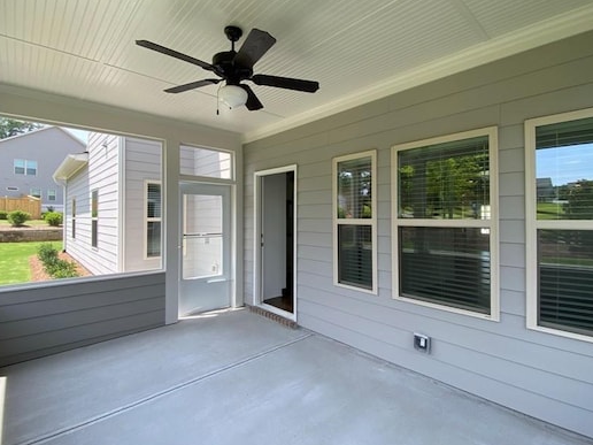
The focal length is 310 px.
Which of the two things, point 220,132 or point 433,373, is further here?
point 220,132

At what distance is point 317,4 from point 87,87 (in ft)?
8.56

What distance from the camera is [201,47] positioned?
94.4 inches

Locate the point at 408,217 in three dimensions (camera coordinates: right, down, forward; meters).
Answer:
(1.06, -0.05, 2.85)

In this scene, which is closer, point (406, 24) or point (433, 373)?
point (406, 24)

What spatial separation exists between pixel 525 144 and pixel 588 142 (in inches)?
13.1

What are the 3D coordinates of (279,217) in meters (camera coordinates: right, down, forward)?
(-0.27, -0.08, 5.07)

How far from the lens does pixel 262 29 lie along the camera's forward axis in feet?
7.02

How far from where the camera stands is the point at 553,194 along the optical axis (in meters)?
2.05

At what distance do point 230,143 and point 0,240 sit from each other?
291cm

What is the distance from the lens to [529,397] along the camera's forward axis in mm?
2160

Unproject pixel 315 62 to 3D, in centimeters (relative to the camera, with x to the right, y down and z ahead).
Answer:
(17, -137, 258)

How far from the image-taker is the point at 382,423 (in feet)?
6.97

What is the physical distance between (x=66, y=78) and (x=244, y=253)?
3031mm

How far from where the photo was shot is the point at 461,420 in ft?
7.05

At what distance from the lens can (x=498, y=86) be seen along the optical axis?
2257mm

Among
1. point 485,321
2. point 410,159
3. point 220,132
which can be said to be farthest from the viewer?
point 220,132

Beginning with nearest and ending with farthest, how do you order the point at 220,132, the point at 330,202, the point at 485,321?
1. the point at 485,321
2. the point at 330,202
3. the point at 220,132

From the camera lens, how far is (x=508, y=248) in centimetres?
223

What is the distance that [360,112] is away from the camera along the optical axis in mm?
3230

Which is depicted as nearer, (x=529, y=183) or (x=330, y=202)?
(x=529, y=183)

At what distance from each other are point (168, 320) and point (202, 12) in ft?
11.8

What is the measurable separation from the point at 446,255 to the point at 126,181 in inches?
179
